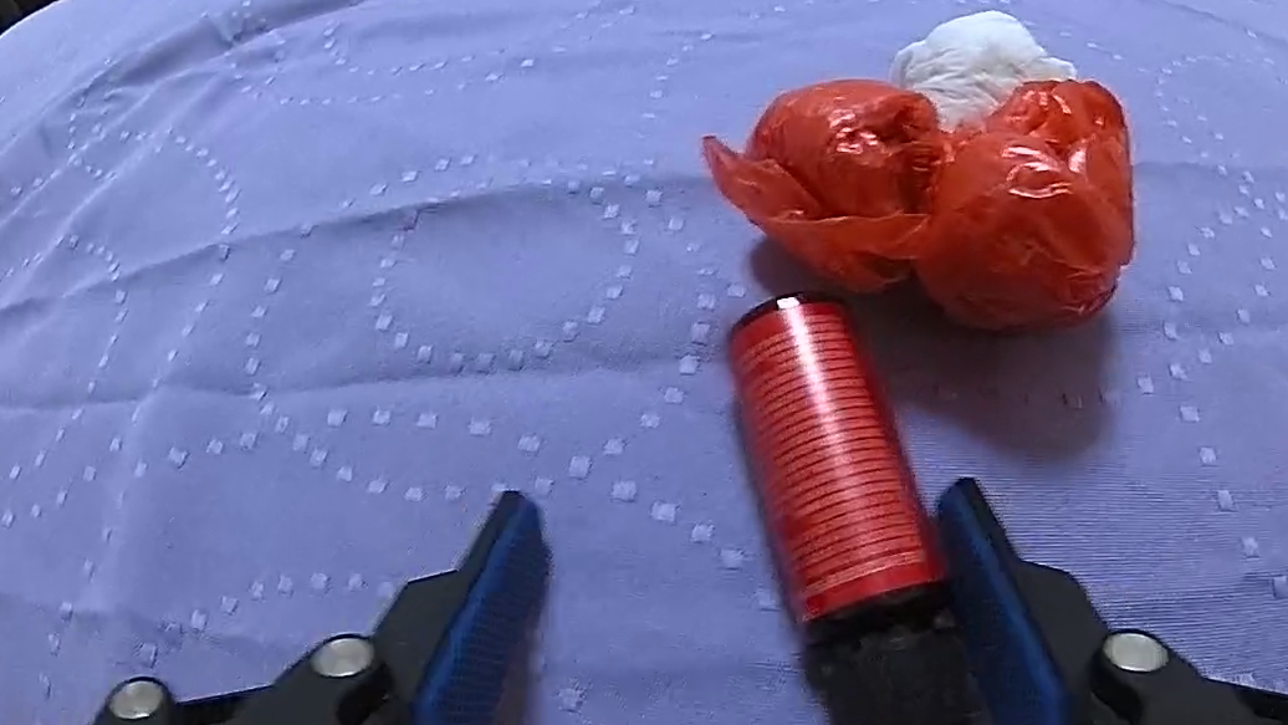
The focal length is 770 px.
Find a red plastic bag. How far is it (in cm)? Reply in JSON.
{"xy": [839, 164], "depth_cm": 12.5}
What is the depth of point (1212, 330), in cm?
14.7
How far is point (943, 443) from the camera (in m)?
0.132
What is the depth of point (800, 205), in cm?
12.9
